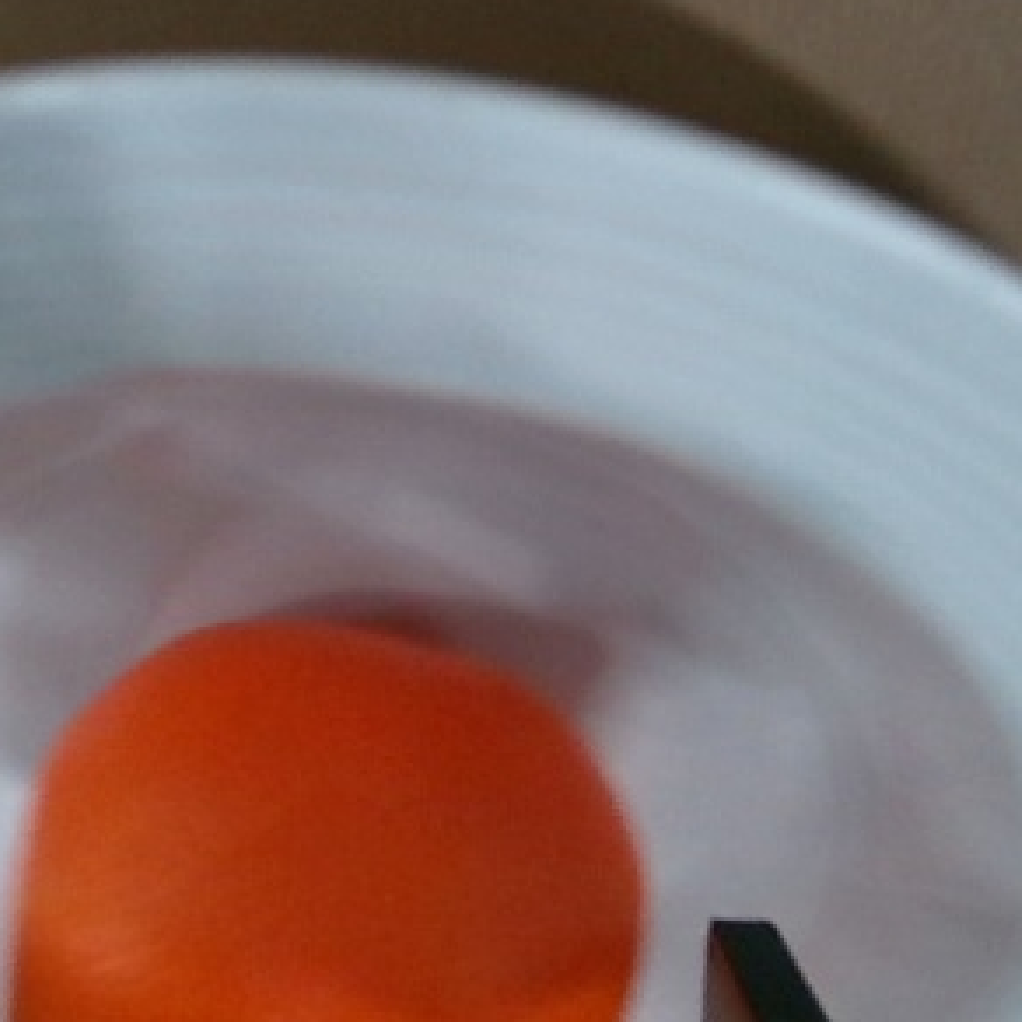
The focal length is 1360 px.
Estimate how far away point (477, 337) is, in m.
0.116
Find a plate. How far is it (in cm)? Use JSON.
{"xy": [981, 684], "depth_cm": 13.3}
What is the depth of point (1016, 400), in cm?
10.8
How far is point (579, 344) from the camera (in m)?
0.115
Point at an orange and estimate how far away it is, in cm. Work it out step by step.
Location: (327, 929)
Endpoints: (26, 865), (631, 980)
Size in the image = √((631 − 26)² + (980 − 865)²) = 616 px
Physical size ≈ 6.2 cm
Depth = focal length × physical size / size in the image = 1360 × 6.2 / 616 = 13.7 cm
